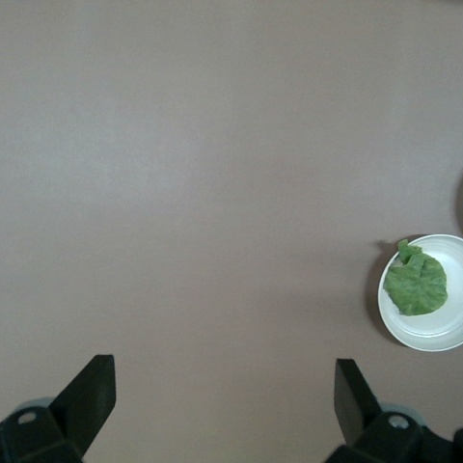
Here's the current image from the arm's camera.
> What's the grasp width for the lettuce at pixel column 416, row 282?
10.8 centimetres.
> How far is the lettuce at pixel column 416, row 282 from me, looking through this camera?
61.4 centimetres.
